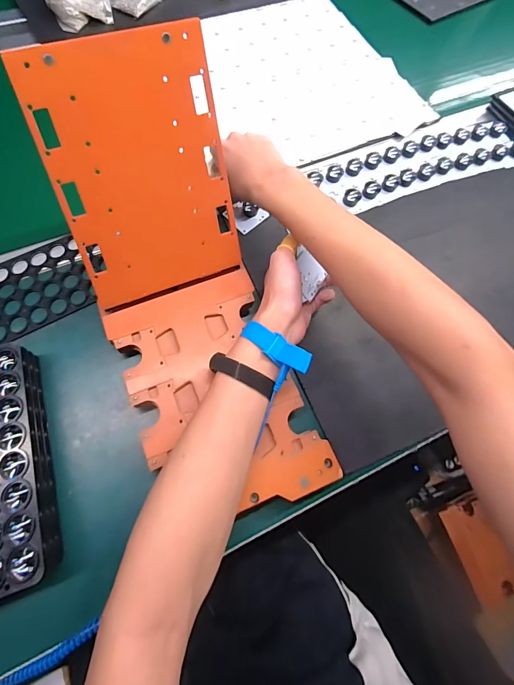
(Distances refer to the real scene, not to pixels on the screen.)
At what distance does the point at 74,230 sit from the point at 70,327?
132 mm

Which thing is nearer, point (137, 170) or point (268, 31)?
point (137, 170)

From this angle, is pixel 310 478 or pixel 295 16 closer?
pixel 310 478

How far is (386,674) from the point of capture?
0.512 m

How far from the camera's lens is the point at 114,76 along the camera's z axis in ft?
0.824

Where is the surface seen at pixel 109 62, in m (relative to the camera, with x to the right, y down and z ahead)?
(-0.120, -0.227, 0.244)

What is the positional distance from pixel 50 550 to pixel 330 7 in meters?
0.935

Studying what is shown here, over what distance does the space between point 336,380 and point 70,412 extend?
0.291 m

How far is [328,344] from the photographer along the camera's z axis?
0.442m

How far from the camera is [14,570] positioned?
28.8 centimetres

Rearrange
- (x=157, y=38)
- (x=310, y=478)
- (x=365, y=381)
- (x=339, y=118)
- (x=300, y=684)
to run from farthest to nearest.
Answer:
(x=339, y=118) > (x=300, y=684) > (x=365, y=381) > (x=310, y=478) > (x=157, y=38)

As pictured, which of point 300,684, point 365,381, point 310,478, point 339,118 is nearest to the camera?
point 310,478

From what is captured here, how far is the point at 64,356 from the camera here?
0.385m

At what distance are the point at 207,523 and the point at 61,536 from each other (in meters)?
0.156

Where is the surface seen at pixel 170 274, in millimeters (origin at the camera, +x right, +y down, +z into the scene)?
(-94, -74, 368)

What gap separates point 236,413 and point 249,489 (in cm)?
7.8

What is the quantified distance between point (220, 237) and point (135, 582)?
11.61 inches

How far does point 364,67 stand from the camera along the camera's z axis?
58.8cm

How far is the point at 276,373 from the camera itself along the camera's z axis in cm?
34.7

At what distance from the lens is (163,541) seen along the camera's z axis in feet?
0.900

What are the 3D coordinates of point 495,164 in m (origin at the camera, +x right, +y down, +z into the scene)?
(0.353, -0.273, 0.553)

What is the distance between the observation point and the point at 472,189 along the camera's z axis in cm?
53.1

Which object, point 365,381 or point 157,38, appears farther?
point 365,381
